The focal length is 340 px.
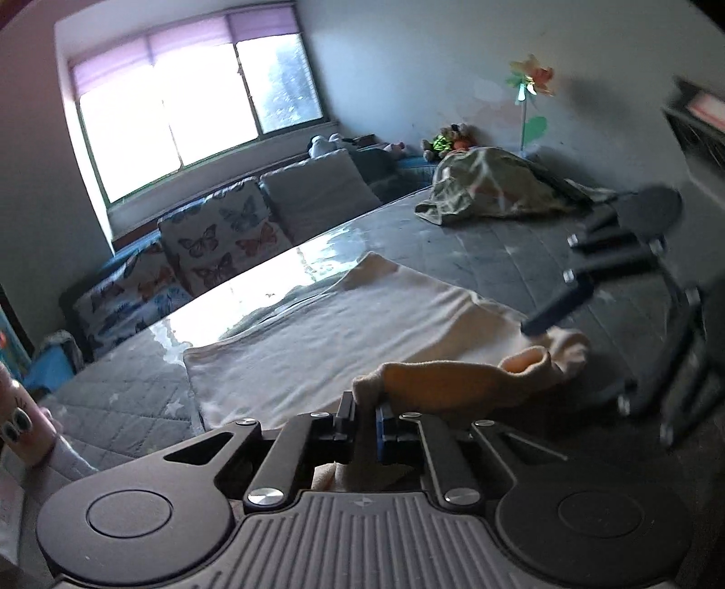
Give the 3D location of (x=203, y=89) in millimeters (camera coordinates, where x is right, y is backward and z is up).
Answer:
(-1324, -2062, 1879)

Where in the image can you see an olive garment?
[490, 188]

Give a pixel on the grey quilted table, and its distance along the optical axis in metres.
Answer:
(476, 253), 0.424 metres

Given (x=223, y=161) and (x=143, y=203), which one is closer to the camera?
(x=143, y=203)

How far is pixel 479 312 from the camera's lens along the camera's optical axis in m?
0.273

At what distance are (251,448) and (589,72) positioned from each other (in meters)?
1.835

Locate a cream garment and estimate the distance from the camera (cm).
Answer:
(326, 335), 35.0 cm

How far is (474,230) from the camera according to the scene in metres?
0.491

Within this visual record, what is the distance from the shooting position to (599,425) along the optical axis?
17.3cm

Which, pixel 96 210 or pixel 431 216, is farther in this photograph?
pixel 96 210

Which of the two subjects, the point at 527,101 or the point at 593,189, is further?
the point at 527,101

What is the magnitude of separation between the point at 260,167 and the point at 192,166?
564 millimetres

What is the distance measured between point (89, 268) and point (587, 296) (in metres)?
2.145

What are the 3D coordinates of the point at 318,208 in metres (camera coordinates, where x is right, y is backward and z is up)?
(-0.270, -1.904, 0.646)

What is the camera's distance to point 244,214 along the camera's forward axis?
1.704 m

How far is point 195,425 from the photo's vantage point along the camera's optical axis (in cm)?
27.7

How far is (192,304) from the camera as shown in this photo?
1.775 feet

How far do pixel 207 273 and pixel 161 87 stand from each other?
1.809 metres

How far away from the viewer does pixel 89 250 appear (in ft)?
4.655

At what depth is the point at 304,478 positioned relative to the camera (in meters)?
0.076
